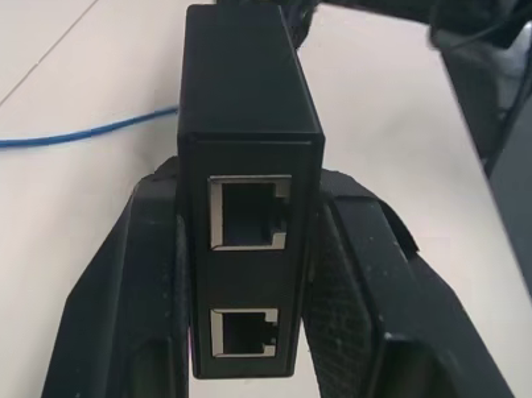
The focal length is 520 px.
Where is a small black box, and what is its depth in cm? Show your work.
Position in the image: (251, 135)
Edges: (178, 190), (317, 190)
Size in the image = 317 − 178 = 139 px
Physical size ≈ 2.0 cm
Distance = focal length × physical size / size in the image = 520 × 2.0 / 139 = 7.5 cm
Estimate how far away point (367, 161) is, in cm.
41.1
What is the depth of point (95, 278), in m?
0.065
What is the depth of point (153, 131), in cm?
40.0
